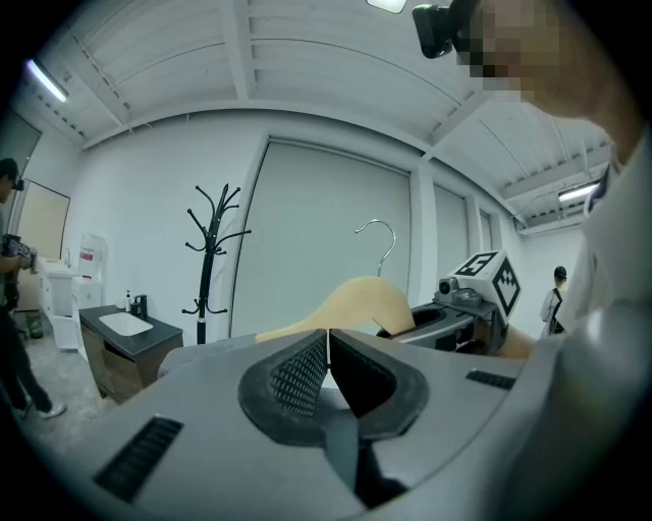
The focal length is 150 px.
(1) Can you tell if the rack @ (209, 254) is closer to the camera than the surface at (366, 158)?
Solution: Yes
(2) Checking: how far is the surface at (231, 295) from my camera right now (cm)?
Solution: 109.6 cm
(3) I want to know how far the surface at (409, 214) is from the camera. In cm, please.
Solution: 149.7 cm
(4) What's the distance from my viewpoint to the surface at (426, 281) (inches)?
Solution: 50.3 in
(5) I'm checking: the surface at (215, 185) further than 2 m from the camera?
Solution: No
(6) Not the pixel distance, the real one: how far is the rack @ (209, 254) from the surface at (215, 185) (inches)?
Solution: 26.4 in
